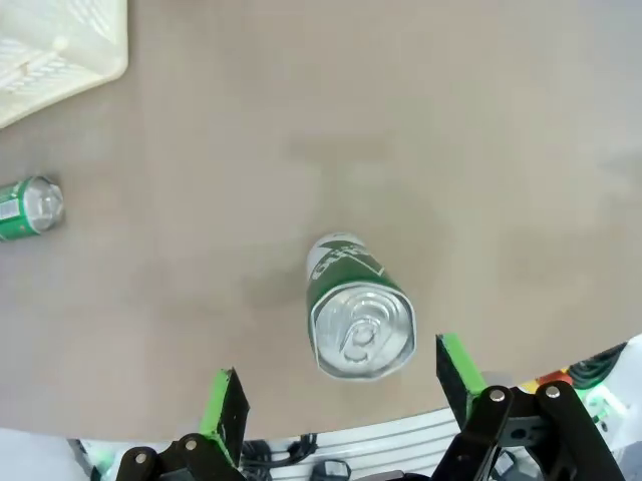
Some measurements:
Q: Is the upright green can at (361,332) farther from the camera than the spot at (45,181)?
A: no
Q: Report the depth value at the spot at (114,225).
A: I'd say 269mm.
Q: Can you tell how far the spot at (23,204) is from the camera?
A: The camera is 216mm from the spot at (23,204).
